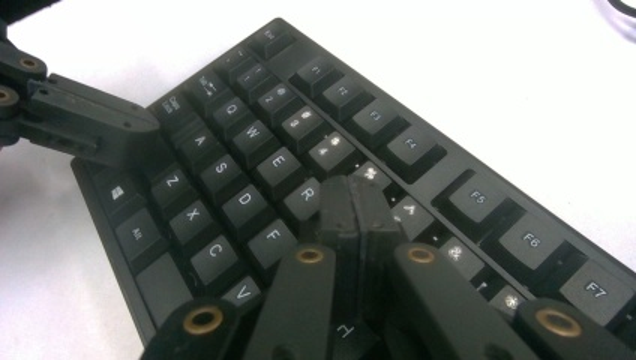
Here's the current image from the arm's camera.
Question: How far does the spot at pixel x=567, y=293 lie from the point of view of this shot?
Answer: The distance between the lens and the spot at pixel x=567, y=293 is 9 cm.

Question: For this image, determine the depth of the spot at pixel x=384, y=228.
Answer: The scene depth at the spot at pixel x=384, y=228 is 7 cm.

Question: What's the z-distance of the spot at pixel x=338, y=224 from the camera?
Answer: The depth of the spot at pixel x=338, y=224 is 7 cm.

